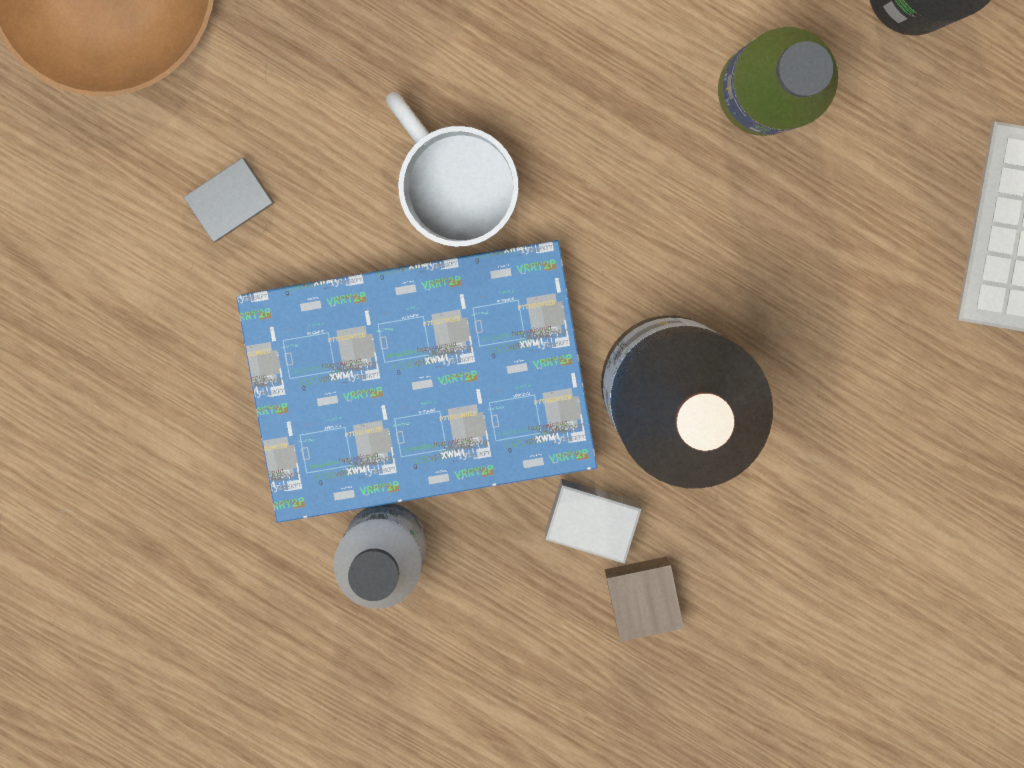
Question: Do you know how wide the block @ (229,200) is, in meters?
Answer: 0.05

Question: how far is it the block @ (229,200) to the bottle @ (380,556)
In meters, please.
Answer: 0.27

